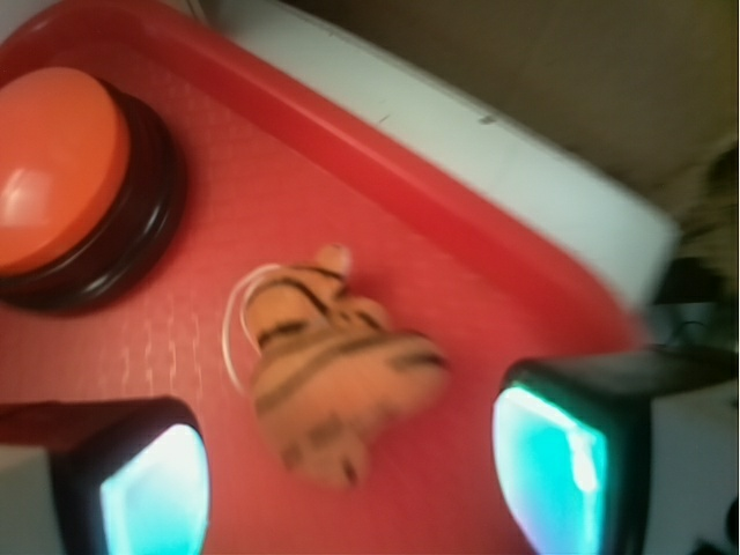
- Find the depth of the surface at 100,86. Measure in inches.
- Somewhere near 4.5 in.
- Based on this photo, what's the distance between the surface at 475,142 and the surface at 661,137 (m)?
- Around 0.067 m.
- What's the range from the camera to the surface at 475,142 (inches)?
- The depth is 5.7 in.
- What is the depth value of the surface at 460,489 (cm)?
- Looks like 11.2 cm.
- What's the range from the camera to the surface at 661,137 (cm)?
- Close to 12.8 cm.
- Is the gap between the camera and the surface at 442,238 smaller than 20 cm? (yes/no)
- Yes.
